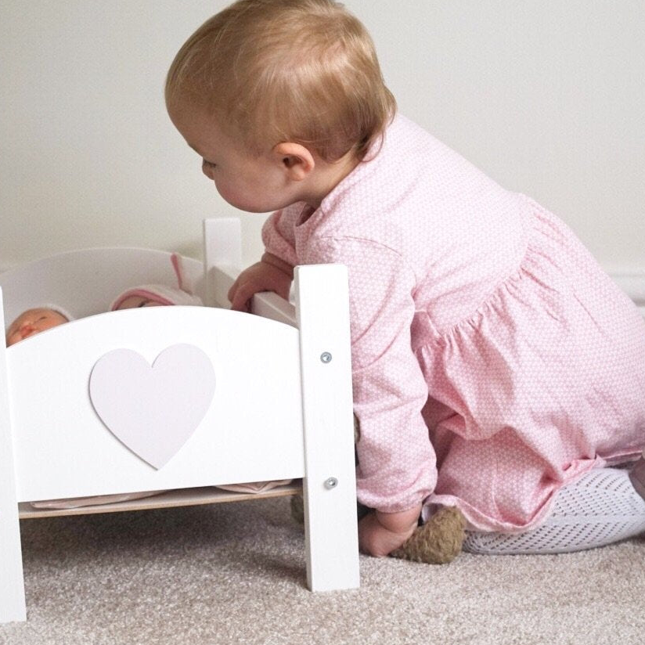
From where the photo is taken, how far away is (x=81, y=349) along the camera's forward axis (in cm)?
89

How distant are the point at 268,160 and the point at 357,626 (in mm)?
428

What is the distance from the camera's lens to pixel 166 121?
147 cm

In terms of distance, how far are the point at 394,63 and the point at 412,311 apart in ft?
1.75

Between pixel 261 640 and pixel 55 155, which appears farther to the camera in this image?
pixel 55 155

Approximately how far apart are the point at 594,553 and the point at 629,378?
0.18 metres

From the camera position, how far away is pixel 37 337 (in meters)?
0.88

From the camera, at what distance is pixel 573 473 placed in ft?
3.44

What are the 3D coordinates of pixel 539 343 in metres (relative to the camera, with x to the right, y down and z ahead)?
(0.21, 0.02, 1.02)

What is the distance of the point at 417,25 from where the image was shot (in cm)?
139

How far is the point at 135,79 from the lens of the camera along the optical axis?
1.47m

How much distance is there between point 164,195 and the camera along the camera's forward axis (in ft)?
4.90

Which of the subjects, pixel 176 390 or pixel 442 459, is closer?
pixel 176 390

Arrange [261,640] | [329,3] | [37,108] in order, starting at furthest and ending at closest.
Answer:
[37,108] > [329,3] > [261,640]

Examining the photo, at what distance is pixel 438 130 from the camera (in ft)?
4.63

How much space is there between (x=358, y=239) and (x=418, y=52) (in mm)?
518

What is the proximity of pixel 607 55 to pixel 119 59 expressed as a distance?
0.66 meters

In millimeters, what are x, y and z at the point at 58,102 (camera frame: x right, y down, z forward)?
(-371, -309, 1496)

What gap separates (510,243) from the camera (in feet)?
3.43

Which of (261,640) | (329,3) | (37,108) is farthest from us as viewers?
(37,108)

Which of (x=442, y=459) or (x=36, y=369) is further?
(x=442, y=459)

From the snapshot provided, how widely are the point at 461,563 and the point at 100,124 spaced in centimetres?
84

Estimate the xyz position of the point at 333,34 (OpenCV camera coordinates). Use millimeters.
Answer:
(10, -260, 957)
